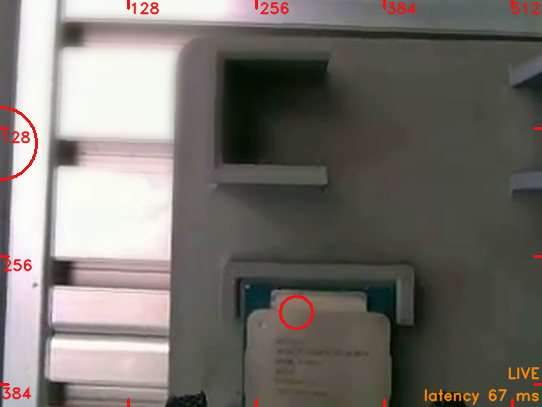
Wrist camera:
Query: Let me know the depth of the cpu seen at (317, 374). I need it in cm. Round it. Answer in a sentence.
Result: The cpu seen at (317, 374) appears at a camera distance of 20 centimetres.
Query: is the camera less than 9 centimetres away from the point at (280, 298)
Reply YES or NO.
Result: NO
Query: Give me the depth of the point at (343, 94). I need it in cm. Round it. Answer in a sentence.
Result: Judging by eye, the point at (343, 94) is 21 centimetres from the camera.
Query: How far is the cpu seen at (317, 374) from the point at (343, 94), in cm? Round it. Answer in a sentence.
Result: The direct distance between the cpu seen at (317, 374) and the point at (343, 94) works out to 9 centimetres.
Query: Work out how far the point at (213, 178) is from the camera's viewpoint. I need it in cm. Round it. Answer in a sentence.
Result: The picture puts the point at (213, 178) at a depth of 17 centimetres.
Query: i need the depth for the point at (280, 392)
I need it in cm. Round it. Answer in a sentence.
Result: The point at (280, 392) lies at roughly 20 centimetres from the camera.
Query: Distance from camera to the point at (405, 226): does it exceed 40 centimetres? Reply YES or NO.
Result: NO
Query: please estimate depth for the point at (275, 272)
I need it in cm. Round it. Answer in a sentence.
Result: The estimated depth of the point at (275, 272) from the camera is 20 centimetres.
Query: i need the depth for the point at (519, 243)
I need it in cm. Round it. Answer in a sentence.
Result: Looking through the camera, the point at (519, 243) is about 21 centimetres away.
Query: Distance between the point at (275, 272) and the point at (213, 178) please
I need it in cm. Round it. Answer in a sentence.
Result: The segment joining the point at (275, 272) and the point at (213, 178) has a length of 4 centimetres.
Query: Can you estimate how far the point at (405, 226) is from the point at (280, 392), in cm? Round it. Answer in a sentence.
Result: As the crow flies, the point at (280, 392) to the point at (405, 226) is 6 centimetres.
